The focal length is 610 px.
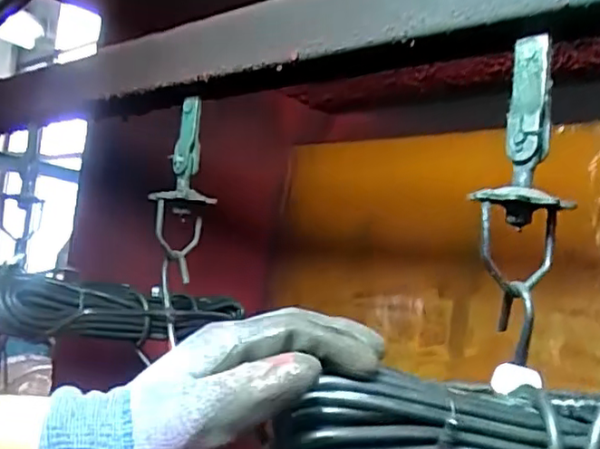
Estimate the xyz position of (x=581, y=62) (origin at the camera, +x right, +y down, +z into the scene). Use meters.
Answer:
(0.565, -0.325, 1.226)

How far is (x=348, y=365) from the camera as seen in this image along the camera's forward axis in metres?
0.343

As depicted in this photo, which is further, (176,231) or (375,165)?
(375,165)

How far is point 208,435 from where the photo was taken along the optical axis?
0.297 meters

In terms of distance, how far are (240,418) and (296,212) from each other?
117.6 cm

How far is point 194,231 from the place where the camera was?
2.361 ft

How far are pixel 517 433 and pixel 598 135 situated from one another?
0.960 meters

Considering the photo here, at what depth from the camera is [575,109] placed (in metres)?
1.391

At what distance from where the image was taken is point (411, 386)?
352mm

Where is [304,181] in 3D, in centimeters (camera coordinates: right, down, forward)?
(1.0, -10.1, 143.1)

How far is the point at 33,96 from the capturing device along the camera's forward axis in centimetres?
89.5

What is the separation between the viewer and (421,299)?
1.282 meters

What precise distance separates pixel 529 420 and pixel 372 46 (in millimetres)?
331

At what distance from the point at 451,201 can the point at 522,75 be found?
943mm

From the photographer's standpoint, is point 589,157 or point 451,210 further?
point 451,210

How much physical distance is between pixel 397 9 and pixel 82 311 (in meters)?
0.470

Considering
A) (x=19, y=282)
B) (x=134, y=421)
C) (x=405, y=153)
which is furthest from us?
(x=405, y=153)

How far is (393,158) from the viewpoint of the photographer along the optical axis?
133.7 cm

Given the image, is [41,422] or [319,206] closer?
[41,422]

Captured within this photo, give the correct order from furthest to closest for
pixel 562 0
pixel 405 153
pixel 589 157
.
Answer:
pixel 405 153
pixel 589 157
pixel 562 0

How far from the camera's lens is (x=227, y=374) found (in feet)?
1.011

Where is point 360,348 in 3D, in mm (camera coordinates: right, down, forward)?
(34, 70, 343)

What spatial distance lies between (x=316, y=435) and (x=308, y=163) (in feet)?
3.627
